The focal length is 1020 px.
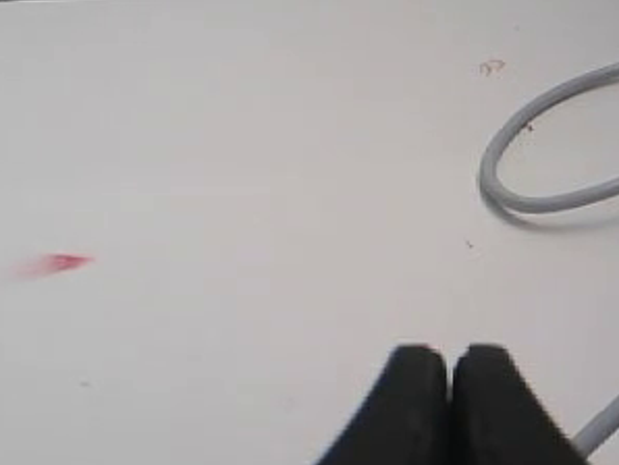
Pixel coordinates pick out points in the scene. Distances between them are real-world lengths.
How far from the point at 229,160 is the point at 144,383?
0.150m

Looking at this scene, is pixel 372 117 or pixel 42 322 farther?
pixel 372 117

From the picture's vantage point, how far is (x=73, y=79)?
1.954 ft

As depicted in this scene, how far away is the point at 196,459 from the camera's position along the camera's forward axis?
0.355m

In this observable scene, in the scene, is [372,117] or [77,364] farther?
[372,117]

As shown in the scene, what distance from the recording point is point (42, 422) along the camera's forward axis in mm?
379

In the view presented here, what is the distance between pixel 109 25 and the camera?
652mm

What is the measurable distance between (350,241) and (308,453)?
116 millimetres

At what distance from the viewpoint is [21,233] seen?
18.75 inches

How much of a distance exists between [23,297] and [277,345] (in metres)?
0.113

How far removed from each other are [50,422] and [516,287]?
0.588ft

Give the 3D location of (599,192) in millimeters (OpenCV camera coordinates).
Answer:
(129, -18, 444)

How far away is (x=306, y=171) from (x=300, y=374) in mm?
136

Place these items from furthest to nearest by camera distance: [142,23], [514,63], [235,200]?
1. [142,23]
2. [514,63]
3. [235,200]

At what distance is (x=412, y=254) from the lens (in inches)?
16.94

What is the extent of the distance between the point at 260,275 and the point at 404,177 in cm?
9.0

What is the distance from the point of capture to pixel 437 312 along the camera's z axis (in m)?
0.399

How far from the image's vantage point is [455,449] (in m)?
0.100

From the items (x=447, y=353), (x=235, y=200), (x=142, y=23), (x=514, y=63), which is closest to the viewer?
(x=447, y=353)

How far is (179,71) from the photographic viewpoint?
0.592 meters

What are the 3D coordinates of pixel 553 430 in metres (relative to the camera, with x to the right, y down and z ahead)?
(0.022, 0.018, 0.093)

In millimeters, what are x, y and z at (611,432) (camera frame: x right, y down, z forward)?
(101, 67, 338)

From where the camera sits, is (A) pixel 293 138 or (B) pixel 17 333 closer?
(B) pixel 17 333
